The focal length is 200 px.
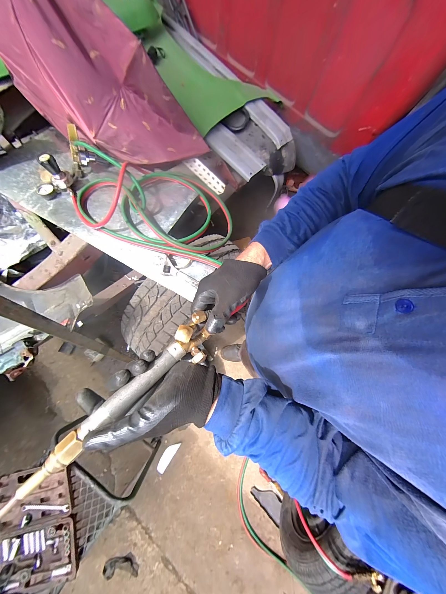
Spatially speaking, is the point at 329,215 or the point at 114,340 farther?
the point at 114,340

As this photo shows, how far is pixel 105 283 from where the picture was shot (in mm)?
1252

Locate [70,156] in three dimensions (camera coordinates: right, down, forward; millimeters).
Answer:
(-691, -633, 885)

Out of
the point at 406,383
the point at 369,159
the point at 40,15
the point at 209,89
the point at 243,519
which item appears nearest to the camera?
the point at 406,383

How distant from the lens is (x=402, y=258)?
169 millimetres

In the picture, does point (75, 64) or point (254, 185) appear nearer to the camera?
point (75, 64)

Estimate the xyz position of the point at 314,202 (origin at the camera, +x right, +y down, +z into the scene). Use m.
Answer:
(0.153, -0.159, 0.330)

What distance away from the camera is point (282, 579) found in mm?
1179

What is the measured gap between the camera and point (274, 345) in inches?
13.08

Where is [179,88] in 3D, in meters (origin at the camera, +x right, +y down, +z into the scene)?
(-0.208, -0.987, 0.927)

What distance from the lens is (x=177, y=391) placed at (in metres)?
0.246

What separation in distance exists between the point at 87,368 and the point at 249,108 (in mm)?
1815

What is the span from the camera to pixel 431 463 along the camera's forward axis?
14.0 cm

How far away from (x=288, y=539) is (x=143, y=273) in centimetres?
138.2

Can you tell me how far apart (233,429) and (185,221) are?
1072 millimetres

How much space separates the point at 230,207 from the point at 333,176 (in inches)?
51.91

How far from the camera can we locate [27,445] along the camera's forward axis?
1302 mm

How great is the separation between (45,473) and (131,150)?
0.978 m

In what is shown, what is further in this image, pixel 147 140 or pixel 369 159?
pixel 147 140

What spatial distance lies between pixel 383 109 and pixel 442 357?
4.171ft

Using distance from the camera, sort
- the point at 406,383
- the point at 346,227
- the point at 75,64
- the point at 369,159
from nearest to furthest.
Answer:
the point at 406,383 < the point at 346,227 < the point at 369,159 < the point at 75,64

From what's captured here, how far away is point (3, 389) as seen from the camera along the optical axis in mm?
1217

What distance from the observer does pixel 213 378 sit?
0.274 meters
